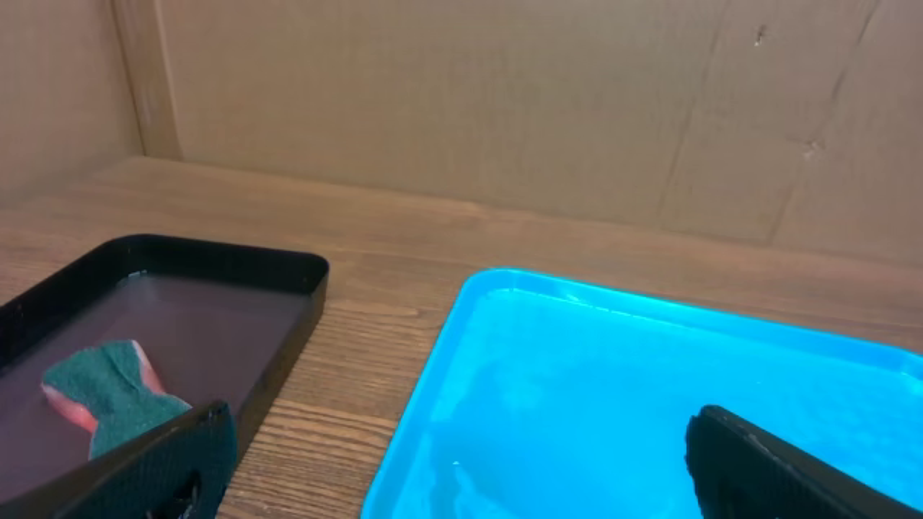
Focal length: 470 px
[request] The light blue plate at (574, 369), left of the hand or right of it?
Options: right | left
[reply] right
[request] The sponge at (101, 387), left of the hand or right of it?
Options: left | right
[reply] left
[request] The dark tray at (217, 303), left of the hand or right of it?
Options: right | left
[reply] left
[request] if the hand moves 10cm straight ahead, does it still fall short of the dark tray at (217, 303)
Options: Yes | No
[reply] Yes
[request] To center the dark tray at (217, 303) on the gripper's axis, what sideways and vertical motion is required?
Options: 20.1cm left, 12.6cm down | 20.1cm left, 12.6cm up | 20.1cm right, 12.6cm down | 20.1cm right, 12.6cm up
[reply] 20.1cm left, 12.6cm down
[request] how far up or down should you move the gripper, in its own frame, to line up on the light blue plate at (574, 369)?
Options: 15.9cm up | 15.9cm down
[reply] 15.9cm down
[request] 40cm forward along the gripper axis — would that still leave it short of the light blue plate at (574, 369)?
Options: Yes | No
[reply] No
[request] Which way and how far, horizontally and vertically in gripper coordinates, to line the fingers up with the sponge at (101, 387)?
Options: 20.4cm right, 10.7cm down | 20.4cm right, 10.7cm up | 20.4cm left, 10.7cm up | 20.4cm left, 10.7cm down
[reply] 20.4cm left, 10.7cm down
